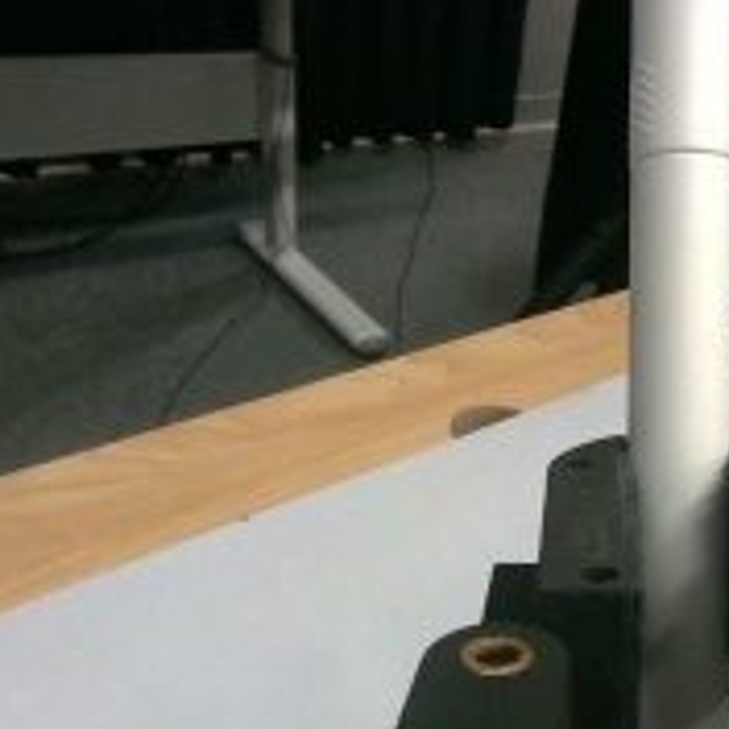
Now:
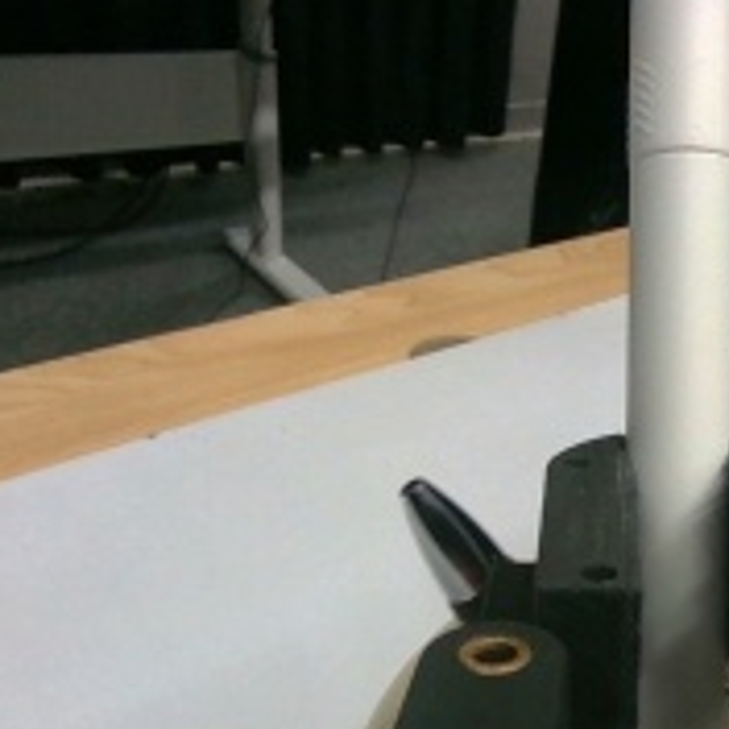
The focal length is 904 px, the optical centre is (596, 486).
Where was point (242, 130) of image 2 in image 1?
[259, 128]
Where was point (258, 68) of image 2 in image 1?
[277, 70]
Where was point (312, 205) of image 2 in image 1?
[325, 197]
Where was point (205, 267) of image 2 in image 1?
[219, 261]
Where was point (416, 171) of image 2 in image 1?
[429, 169]
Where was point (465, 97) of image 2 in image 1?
[476, 91]
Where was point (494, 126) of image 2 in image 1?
[504, 119]
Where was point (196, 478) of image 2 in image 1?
[285, 559]
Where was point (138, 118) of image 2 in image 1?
[160, 117]
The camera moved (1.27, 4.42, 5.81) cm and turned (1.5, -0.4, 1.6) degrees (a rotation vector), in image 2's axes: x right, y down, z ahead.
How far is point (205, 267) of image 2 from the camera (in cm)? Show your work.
In image 1: (219, 261)
Lens distortion: small
Without the rotation = (219, 261) rotated by (-1.5, 0.4, -1.6) degrees = (223, 297)
Shift in y = 297 − 267 = 30 px
Pixels from centre = 297 − 486 = -189 px
Depth = (focal length × move down − pixels from centre × move ahead) / shift = (904 × 4.42 − (-189) × 5.81) / 30 = (3995.68 − (-1098.09)) / 30 = 5093.77 / 30 = 169.8 cm
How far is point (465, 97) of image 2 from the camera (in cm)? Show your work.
In image 1: (476, 91)
Lens distortion: small
Without the rotation = (476, 91) rotated by (-1.5, 0.4, -1.6) degrees = (473, 123)
Shift in y = 123 − 97 = 26 px
Pixels from centre = 123 − 486 = -363 px
Depth = (focal length × move down − pixels from centre × move ahead) / shift = (904 × 4.42 − (-363) × 5.81) / 26 = (3995.68 − (-2109.03)) / 26 = 6104.71 / 26 = 234.8 cm
